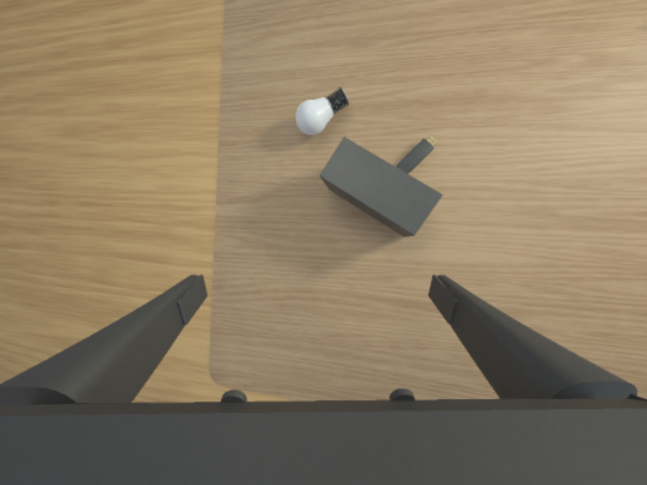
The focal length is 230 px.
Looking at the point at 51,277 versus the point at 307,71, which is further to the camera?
the point at 51,277

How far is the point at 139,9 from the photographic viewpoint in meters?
0.27

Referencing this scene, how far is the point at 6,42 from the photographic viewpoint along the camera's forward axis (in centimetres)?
30.6

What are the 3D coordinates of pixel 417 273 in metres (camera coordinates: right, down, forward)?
(0.086, 0.028, 0.212)

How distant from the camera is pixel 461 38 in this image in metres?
0.21

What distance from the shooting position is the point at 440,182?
0.21m

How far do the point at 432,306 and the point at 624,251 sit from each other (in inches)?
5.93

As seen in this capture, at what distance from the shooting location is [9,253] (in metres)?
0.30

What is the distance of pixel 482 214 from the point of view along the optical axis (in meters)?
0.20

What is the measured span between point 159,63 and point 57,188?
7.92 inches

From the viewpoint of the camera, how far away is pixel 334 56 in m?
0.23

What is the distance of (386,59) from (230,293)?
0.28 meters

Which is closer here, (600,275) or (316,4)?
(600,275)

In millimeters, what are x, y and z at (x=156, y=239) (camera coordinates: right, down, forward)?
(-190, -4, 264)

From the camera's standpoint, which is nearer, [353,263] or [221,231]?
[353,263]

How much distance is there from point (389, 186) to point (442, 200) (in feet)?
0.23

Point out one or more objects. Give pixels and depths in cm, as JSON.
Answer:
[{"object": "bulb", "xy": [320, 111], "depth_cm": 20.4}, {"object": "block", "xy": [379, 188], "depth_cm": 17.1}, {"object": "plug", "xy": [417, 154], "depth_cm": 20.6}]

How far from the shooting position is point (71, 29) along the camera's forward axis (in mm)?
286
